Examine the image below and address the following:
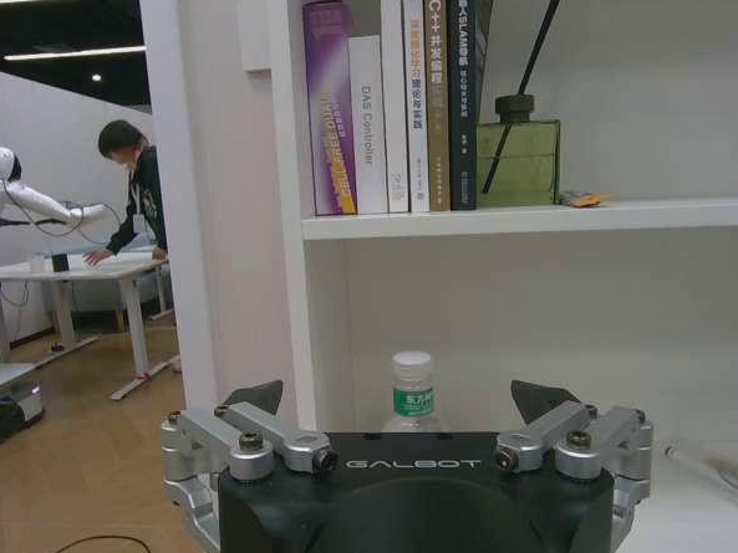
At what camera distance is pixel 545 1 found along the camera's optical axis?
23.78 inches

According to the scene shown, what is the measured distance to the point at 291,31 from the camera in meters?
0.42

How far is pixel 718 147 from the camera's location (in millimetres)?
613

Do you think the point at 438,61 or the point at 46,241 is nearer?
the point at 438,61

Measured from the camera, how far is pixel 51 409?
267.4 centimetres

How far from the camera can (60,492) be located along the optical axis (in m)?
1.91

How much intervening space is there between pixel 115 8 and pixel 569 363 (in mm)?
6000

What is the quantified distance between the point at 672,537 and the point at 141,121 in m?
5.54

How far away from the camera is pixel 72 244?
3.69 m

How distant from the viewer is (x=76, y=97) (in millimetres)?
4288

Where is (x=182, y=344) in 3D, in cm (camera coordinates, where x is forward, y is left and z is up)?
(73.7, 28.0, -10.3)

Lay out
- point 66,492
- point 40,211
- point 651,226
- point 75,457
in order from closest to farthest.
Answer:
1. point 651,226
2. point 66,492
3. point 75,457
4. point 40,211

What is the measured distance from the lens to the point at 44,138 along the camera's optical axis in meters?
3.97

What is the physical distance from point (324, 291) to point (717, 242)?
0.52 meters

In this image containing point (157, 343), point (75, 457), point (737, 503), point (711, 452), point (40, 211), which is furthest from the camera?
point (157, 343)

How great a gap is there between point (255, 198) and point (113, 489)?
176.9 cm

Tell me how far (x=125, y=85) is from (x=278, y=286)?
18.695 ft

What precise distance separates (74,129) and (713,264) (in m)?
4.92

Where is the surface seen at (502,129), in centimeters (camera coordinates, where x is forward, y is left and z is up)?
(51.9, -14.2, 15.7)

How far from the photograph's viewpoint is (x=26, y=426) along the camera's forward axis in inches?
97.07

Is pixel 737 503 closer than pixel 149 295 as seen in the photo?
Yes

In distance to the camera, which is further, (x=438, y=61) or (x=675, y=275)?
(x=675, y=275)

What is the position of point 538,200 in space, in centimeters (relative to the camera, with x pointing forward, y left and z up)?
(52.6, -18.3, 8.2)
